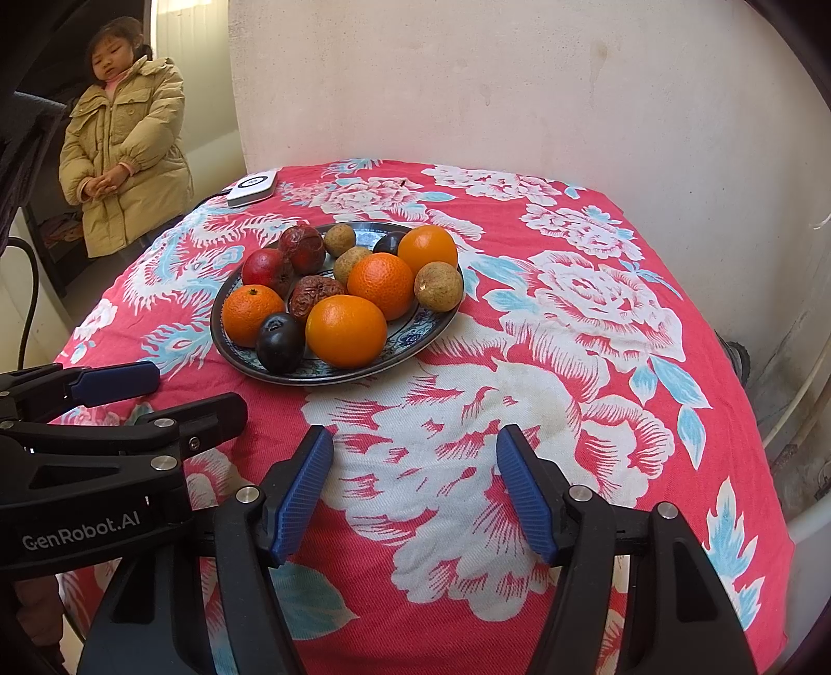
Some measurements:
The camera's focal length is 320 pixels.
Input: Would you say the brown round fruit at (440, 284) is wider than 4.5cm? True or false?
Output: false
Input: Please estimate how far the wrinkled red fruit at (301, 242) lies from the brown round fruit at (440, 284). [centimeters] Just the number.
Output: 9.7
